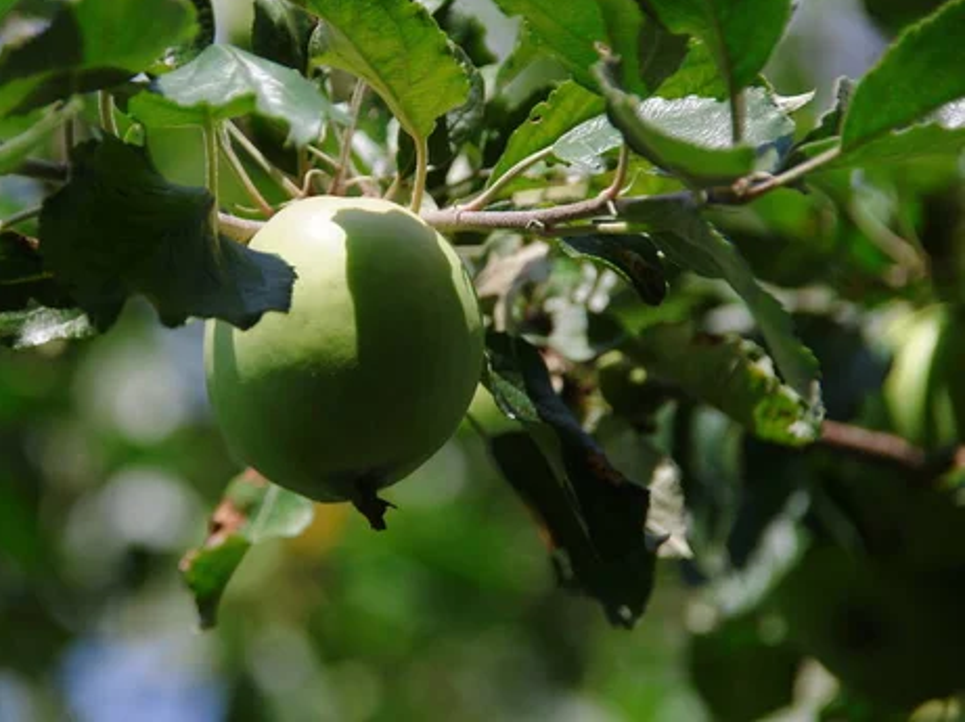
Input: Could you estimate how far the twig at pixel 348,137 is from the camera?
Output: About 45.5 cm.
Input: Which one is more distant from the lens: the green leaf at pixel 572,486 or the green apple at pixel 348,352?
Output: The green leaf.
Input: distance camera point 882,599
Output: About 63.2 cm.
Input: Depth comparison between point 507,358 and point 905,536: which is farther?
Output: Point 905,536.
Input: How far away from the viewer does point 352,367 sit?
Output: About 41.2 cm.
